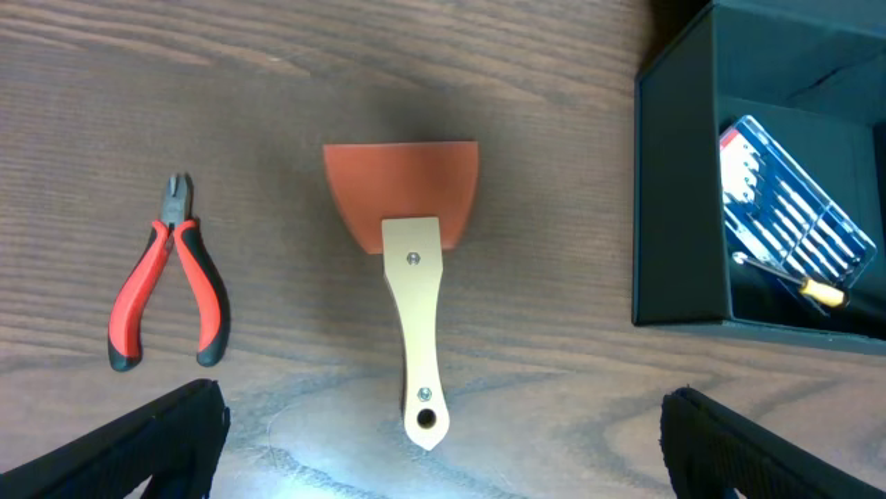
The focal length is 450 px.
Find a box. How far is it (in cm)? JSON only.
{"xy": [780, 61], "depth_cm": 28.8}
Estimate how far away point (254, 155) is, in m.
0.274
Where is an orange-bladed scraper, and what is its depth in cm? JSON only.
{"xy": [402, 185], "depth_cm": 27.4}
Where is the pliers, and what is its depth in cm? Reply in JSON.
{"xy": [176, 226], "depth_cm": 25.0}
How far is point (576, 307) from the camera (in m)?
0.285
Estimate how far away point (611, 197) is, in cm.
30.4
